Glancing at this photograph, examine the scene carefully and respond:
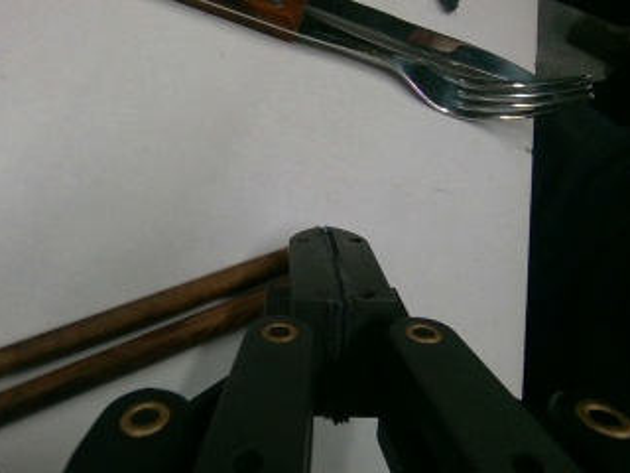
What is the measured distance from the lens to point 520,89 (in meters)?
0.163

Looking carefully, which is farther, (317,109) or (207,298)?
(317,109)

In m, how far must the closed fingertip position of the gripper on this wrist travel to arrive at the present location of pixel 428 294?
0.034

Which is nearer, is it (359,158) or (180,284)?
(180,284)

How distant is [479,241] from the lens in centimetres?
13.8

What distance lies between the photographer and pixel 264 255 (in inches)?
4.63

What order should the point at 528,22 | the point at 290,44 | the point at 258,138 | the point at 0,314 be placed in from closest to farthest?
the point at 0,314
the point at 258,138
the point at 290,44
the point at 528,22

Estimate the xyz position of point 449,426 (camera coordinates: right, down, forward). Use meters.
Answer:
(0.015, 0.022, 0.050)

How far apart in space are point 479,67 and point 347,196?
81 millimetres

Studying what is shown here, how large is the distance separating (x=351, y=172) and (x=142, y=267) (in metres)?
0.070

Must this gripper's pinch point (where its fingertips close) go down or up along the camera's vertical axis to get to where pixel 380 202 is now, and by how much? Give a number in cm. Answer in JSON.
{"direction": "up", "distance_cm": 1.8}

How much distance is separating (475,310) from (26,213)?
127 millimetres

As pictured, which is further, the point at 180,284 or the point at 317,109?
the point at 317,109

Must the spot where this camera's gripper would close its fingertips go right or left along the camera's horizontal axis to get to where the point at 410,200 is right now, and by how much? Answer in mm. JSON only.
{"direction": "right", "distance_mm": 28}

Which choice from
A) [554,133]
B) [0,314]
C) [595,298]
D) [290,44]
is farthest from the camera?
[554,133]

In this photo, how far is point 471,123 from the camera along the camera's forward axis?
16.2 centimetres

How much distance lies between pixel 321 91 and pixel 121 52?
0.070 m

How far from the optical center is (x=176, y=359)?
99 millimetres

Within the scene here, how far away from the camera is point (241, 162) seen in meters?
0.132

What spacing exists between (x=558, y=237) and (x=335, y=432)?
21.2cm

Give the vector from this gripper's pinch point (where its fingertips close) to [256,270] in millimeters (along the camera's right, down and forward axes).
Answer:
(-18, 2, -2)

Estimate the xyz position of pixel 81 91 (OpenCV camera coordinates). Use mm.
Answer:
(-74, -46, 130)

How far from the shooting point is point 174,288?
0.355ft

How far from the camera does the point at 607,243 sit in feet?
0.804

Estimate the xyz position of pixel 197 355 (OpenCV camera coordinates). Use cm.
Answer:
(-2.8, 2.8, 10.0)

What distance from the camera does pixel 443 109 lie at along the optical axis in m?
0.160
